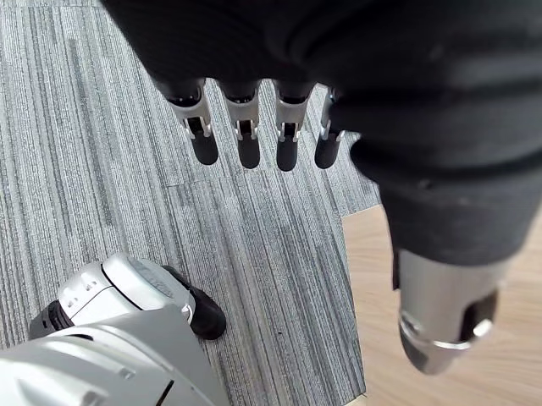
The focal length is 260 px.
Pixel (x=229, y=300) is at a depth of 56.1 centimeters.
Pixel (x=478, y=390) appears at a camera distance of 34.7 centimeters.
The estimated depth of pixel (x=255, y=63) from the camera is 6.5 centimeters.
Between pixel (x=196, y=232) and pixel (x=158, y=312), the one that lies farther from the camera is pixel (x=196, y=232).
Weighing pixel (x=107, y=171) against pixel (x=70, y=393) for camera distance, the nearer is pixel (x=70, y=393).
